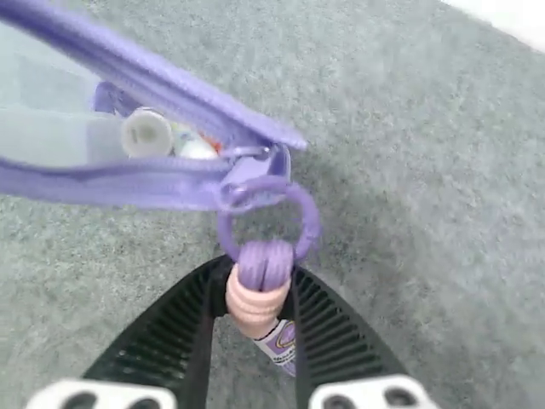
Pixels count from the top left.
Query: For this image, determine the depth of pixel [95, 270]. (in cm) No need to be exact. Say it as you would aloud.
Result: Twenty-four centimetres.
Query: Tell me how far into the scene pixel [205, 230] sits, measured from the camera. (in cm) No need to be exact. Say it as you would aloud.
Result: Twenty-five centimetres.
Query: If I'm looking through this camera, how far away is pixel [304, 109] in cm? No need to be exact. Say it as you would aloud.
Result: Thirty centimetres.
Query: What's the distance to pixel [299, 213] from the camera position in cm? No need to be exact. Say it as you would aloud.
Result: Twenty-six centimetres.
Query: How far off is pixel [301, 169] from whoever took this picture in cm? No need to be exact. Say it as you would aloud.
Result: Twenty-seven centimetres.
